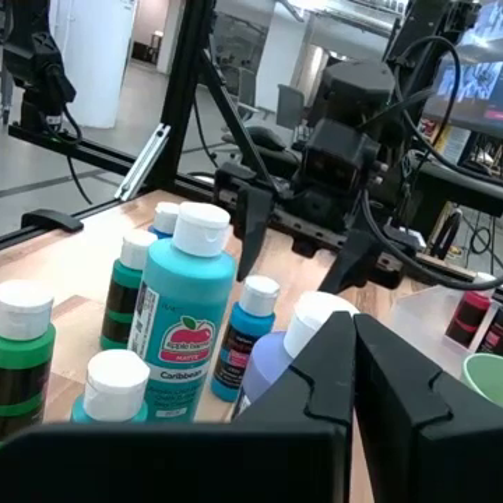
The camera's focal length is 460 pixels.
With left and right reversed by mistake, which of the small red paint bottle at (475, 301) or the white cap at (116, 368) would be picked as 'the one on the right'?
the white cap
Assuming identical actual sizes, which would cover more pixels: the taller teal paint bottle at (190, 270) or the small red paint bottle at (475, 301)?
the taller teal paint bottle
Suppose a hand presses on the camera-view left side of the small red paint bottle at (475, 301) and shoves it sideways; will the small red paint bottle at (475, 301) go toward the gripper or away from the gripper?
away from the gripper
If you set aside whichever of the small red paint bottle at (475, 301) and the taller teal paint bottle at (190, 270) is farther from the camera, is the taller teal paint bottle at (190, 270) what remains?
yes
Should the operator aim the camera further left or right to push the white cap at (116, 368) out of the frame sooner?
right
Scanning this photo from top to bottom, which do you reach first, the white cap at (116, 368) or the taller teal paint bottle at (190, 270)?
the taller teal paint bottle
